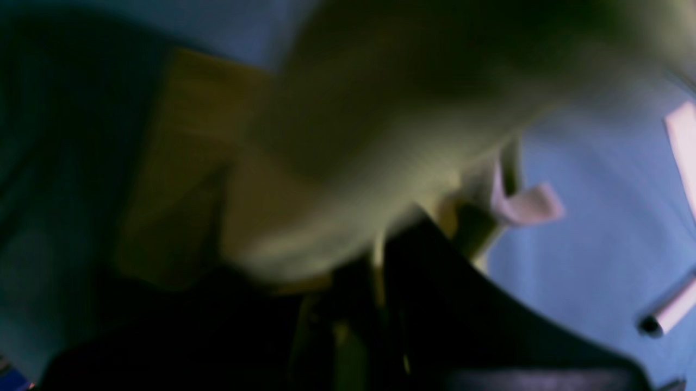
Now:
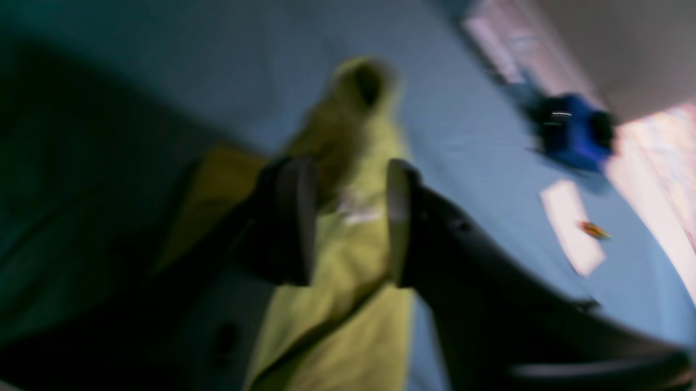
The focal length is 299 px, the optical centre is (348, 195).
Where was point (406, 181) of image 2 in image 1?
on the gripper
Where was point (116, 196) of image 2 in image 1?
[81, 118]
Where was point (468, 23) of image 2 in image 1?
out of view
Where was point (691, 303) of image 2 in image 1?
out of view
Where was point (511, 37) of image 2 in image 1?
out of view
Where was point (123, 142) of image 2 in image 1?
[84, 47]
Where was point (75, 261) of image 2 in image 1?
[39, 197]
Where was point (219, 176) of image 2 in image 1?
[204, 90]
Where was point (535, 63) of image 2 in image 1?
out of view
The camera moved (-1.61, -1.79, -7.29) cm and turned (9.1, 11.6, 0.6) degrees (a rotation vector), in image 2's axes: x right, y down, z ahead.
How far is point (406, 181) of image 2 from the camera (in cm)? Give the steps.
Same point in image 1: it moves with the camera, so can't triangulate
Depth ≈ 9.0 cm
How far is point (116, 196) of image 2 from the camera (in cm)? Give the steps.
Same point in image 1: (81, 118)
Lens distortion: small
Corrected for the turn = (81, 118) rotated by (-9.1, -11.6, -0.6) degrees = (-42, 158)
Disparity in x = -42 − 116 = -158 px
Pixels from centre = -42 − 348 = -390 px
Depth = (focal length × move right − pixels from centre × move ahead) / disparity = (299 × (-1.61) − (-390) × (-7.29)) / (-158) = (-481.39 − 2843.1) / (-158) = -3324.49 / (-158) = 21.0 cm
